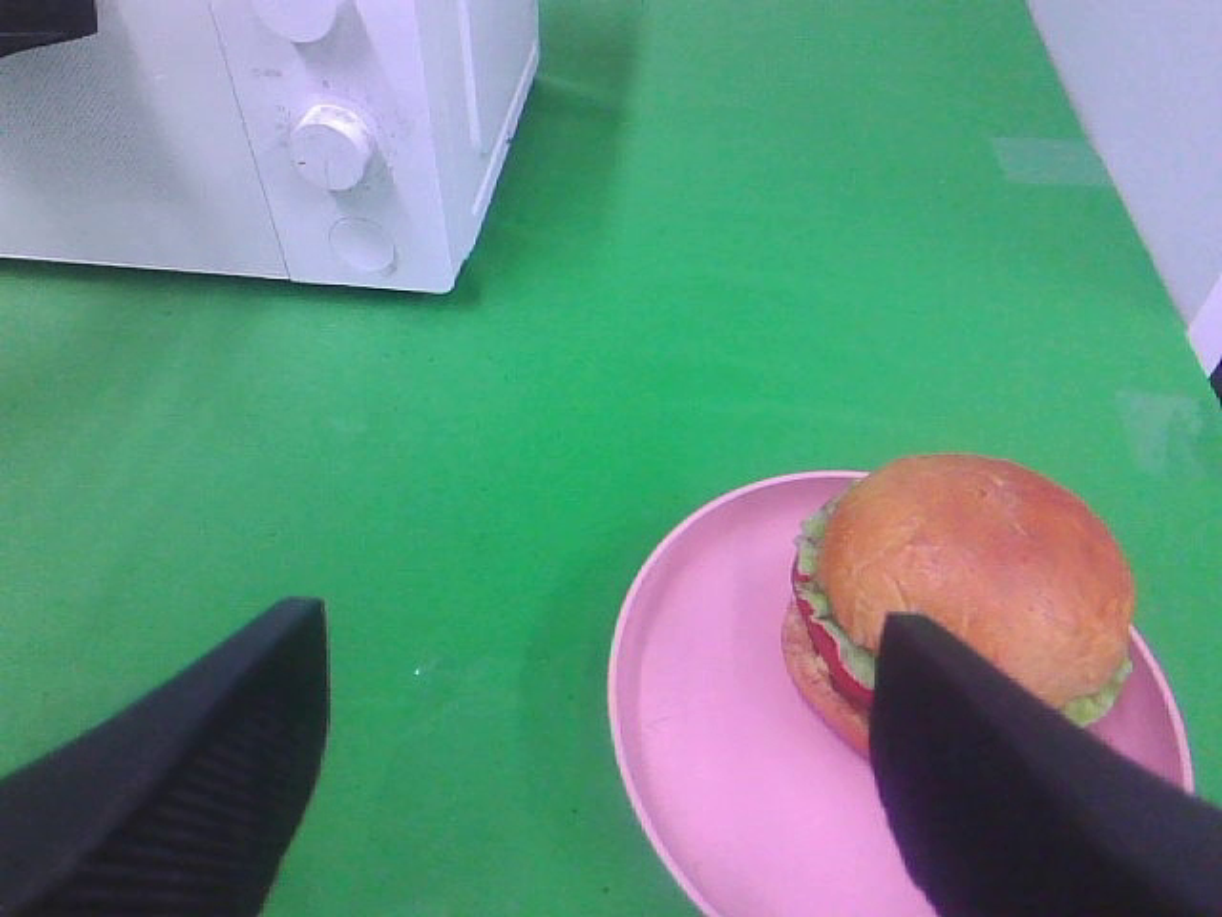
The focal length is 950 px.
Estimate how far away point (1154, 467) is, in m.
0.483
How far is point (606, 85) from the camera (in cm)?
72.2
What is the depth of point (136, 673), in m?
0.400
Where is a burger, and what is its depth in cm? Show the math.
Location: (955, 593)
Edge pixels: (784, 620), (1129, 572)
Size in pixels = sqrt((1129 - 784)^2 + (620 - 572)^2) = 348 px
Actual size: about 12.9 cm
Depth = focal length * actual size / size in pixels = 950 * 12.9 / 348 = 35.2 cm
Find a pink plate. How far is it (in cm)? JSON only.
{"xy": [705, 746], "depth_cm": 38.1}
